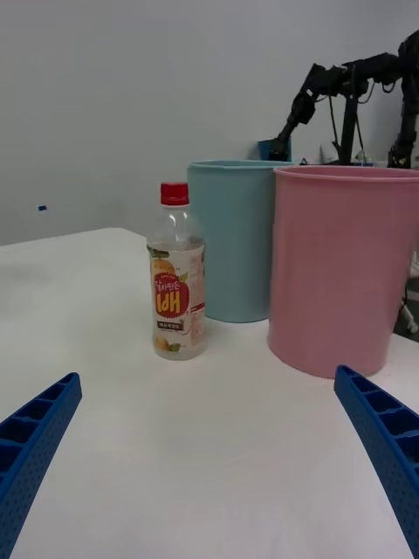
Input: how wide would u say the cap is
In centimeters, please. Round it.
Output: 3
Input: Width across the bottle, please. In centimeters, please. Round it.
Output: 6
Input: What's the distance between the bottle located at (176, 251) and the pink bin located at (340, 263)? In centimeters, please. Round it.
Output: 17
